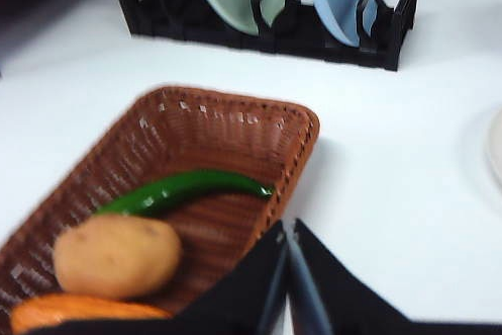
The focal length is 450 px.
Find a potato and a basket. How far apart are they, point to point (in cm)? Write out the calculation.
Potato: at (115, 256), depth ≈ 32.1 cm
Basket: at (176, 129), depth ≈ 48.2 cm
Offset across the image ≈ 9.5 cm
Depth offset = 48.2 - 32.1 = 16.1 cm
Straight-line distance = √(offset across the image² + depth offset²) = √(9.5² + 16.1²) = 18.7 cm
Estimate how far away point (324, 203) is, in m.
0.433
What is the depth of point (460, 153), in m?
0.465
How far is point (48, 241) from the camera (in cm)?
36.6
